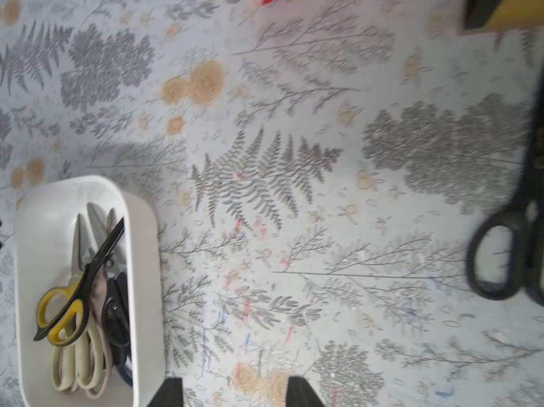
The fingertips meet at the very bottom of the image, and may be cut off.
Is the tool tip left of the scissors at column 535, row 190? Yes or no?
Yes.
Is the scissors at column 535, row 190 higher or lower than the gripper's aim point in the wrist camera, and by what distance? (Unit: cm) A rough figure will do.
Approximately 3 centimeters up.
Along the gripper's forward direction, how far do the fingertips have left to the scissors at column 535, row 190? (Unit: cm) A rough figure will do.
Approximately 13 centimeters.
